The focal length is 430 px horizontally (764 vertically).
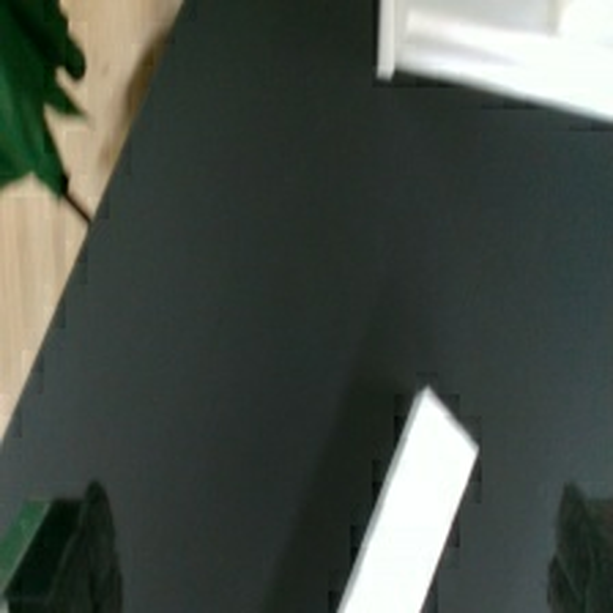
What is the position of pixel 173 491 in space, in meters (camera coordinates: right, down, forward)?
(-0.060, 0.047, 0.190)

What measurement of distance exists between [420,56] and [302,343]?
0.089 m

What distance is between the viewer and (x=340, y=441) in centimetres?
18.3

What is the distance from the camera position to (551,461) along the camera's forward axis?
172 mm

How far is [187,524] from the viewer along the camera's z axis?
0.618ft

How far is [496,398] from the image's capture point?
0.580 ft

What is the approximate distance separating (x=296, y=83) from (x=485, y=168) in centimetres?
8.6

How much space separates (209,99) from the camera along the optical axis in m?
0.206

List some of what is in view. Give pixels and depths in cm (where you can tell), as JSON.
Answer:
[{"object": "green plant", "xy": [34, 97]}, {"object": "wooden floor", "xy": [61, 261]}, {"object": "white strip", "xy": [417, 507], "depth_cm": 14.8}]

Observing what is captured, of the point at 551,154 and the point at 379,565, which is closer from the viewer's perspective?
the point at 379,565

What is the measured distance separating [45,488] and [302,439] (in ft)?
0.392

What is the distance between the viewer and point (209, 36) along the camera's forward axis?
0.686ft

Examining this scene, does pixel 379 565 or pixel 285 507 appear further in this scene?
pixel 285 507

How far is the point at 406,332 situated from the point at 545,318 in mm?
56

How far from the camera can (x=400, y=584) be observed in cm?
14.7

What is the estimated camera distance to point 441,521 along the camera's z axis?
14.7cm

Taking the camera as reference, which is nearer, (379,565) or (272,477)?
(379,565)

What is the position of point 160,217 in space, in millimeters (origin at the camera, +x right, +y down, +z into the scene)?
(-71, -22, 204)
